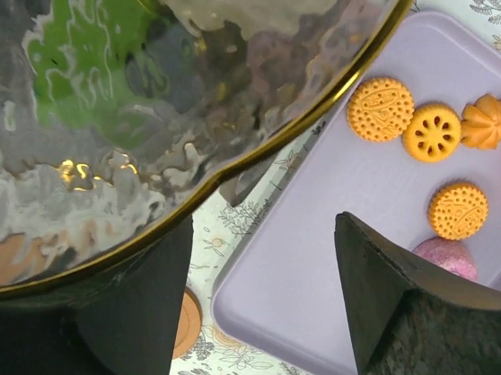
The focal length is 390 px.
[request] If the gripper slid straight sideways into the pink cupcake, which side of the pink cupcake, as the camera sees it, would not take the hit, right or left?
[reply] Right.
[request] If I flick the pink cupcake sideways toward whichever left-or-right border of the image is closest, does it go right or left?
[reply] Right.
